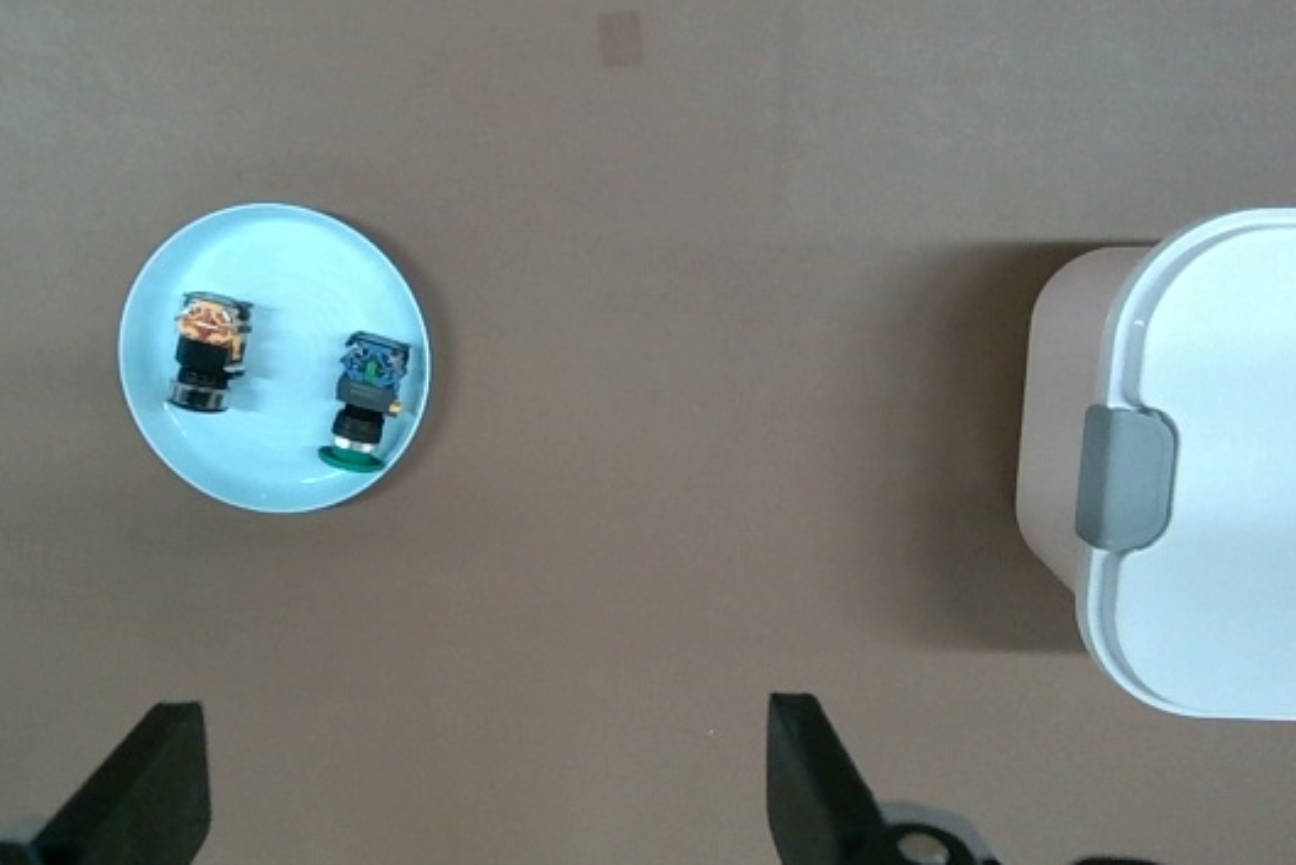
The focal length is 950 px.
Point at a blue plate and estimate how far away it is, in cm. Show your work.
Location: (314, 278)
Opposite edges: (275, 204), (275, 510)
Size in pixels = 510 - 204 = 306 px
Physical size ≈ 18.3 cm
Distance from the camera = focal length · physical size / size in pixels = 950 · 18.3 / 306 = 56.8 cm
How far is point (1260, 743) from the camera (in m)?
0.597
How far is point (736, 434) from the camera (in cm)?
57.6
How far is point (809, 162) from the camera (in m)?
0.550
